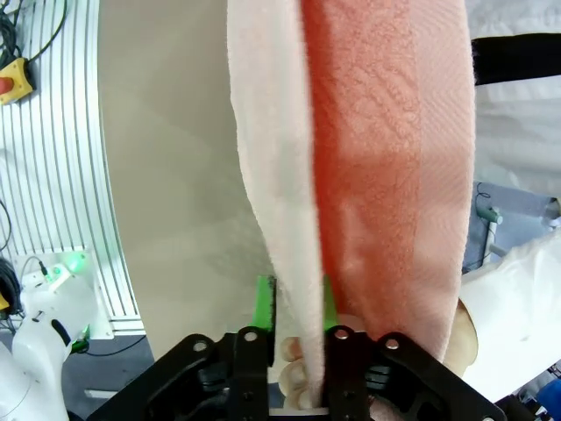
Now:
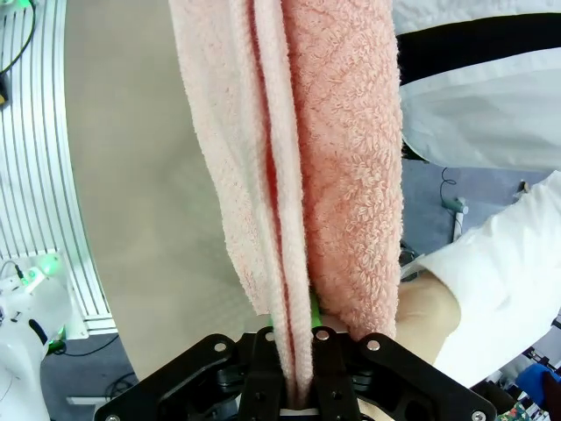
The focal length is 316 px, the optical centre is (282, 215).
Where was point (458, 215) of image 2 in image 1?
[492, 225]
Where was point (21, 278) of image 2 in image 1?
[45, 275]
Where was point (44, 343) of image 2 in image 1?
[67, 344]
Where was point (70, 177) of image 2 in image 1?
[102, 172]
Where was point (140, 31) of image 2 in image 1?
[183, 18]
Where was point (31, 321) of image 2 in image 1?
[53, 321]
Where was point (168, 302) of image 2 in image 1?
[203, 308]
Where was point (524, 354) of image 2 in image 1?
[547, 370]
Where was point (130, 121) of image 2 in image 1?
[170, 115]
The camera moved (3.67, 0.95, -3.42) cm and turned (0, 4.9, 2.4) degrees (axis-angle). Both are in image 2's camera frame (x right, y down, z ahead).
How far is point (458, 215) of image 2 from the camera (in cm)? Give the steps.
Match in image 1: (492, 225)
Lens distortion: too large to triangulate
Depth ≈ 184.6 cm
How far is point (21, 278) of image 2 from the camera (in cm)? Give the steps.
Match in image 1: (45, 275)
Lens distortion: too large to triangulate
Depth ≈ 55.0 cm
